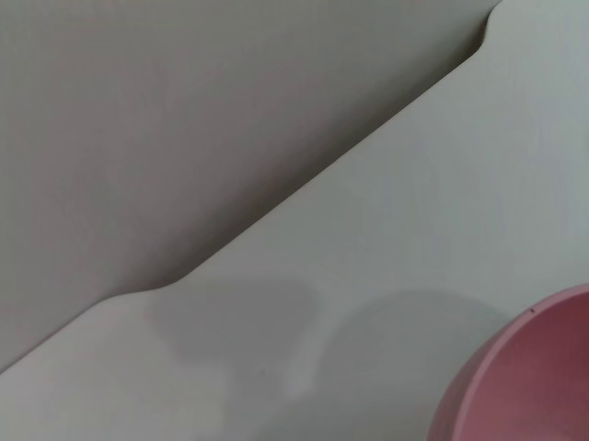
Question: Find the distance between the surface at (170, 305) and the camera. (in centimetres)
Answer: Approx. 37.6 centimetres.

Question: Find the distance between the surface at (330, 347) and the camera. (in centimetres)
Answer: Approx. 35.0 centimetres.

Question: Find the distance between the surface at (451, 86) and the camera. (in centimetres)
Answer: Approx. 44.8 centimetres.

Question: Find the distance between the surface at (303, 262) and the camera. (in centimetres)
Answer: Approx. 38.2 centimetres.

